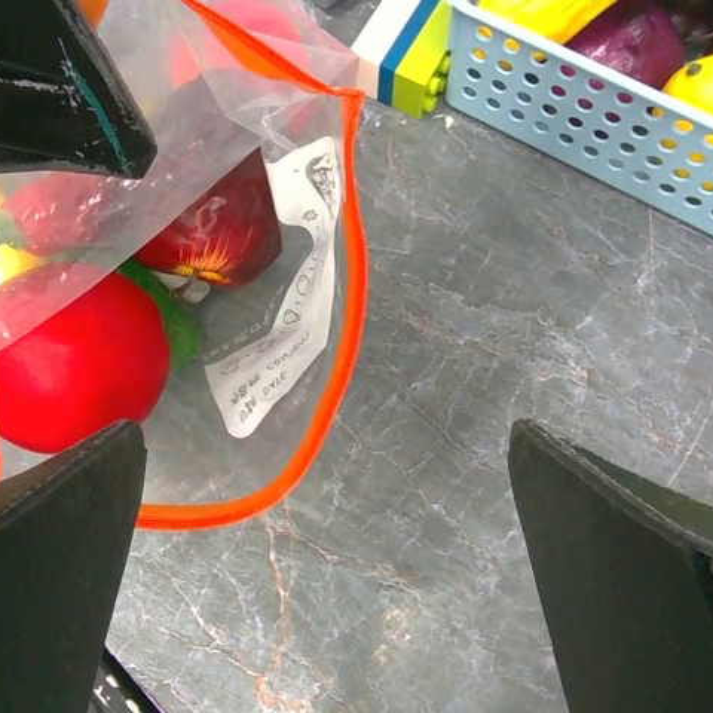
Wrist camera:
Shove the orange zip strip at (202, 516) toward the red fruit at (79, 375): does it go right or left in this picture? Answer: Left
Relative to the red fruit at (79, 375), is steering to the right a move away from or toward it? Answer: Away from
